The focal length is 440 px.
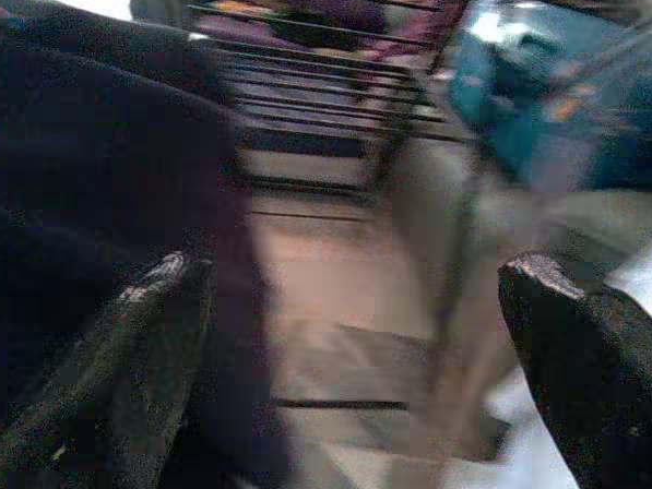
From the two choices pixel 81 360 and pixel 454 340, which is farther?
pixel 454 340

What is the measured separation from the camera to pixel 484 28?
3.076 feet

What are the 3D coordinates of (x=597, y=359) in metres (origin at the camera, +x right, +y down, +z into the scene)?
(0.042, 0.018, 0.068)

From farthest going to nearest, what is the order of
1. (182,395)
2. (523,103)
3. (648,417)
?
(523,103)
(182,395)
(648,417)

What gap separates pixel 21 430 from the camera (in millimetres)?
54

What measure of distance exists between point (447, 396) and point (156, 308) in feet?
3.11

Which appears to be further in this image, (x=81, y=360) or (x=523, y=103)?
(x=523, y=103)

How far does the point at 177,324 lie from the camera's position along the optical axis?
8.1 centimetres

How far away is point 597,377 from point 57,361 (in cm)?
8.0

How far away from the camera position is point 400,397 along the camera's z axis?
918 mm

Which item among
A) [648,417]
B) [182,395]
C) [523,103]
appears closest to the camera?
[648,417]

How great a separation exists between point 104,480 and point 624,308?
0.267ft

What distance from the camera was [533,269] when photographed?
0.09 m

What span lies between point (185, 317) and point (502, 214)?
795 millimetres

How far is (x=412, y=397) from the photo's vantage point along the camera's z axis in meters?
0.92

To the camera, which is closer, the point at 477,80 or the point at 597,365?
the point at 597,365

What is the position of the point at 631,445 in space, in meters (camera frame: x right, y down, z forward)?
(0.042, 0.028, 0.062)

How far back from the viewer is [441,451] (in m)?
0.85

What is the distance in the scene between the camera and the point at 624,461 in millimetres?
64

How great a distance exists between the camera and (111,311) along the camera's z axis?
6.9 centimetres

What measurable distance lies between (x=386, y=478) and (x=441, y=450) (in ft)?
0.41

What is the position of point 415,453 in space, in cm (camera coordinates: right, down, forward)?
(17.0, 39.6, 84.4)

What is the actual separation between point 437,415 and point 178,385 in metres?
0.91
